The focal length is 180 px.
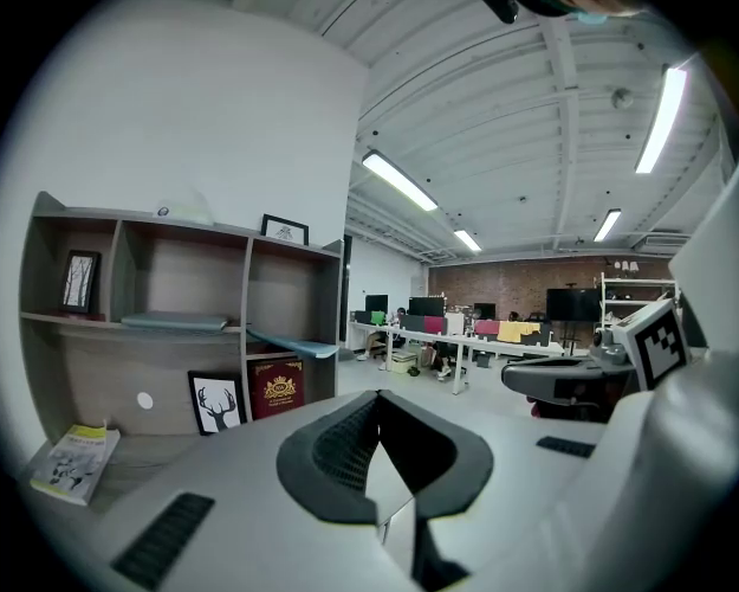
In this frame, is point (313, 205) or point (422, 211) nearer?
point (313, 205)

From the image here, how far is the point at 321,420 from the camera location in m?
0.068

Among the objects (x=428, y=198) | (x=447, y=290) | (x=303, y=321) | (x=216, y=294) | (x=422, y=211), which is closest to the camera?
(x=216, y=294)

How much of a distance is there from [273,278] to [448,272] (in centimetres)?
532.7

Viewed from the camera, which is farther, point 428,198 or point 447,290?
point 447,290

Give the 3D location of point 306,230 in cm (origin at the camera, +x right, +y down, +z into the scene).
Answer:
(-21.4, -22.5, 57.4)

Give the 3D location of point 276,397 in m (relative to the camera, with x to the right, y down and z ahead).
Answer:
(-0.283, 0.303, 0.460)

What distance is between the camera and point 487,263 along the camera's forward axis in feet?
14.225

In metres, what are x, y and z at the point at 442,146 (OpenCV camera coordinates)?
(0.804, -1.674, 1.571)

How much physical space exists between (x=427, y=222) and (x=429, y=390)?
300.6cm

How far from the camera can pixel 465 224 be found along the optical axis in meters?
3.268

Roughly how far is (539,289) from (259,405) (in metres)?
5.430

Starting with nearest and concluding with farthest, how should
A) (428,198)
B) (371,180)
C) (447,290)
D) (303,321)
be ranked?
(303,321) → (428,198) → (371,180) → (447,290)

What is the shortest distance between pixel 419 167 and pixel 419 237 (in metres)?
2.019

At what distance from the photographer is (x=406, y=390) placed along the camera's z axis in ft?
7.247

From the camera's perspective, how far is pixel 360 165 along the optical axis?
1896 millimetres

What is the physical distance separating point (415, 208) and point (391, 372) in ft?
9.449

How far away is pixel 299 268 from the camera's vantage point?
0.570 meters

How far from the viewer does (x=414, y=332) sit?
2605 millimetres

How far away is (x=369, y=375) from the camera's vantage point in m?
2.698

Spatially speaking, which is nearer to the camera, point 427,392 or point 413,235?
point 427,392

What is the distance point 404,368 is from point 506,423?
1777mm

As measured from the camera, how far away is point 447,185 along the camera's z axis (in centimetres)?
223.7
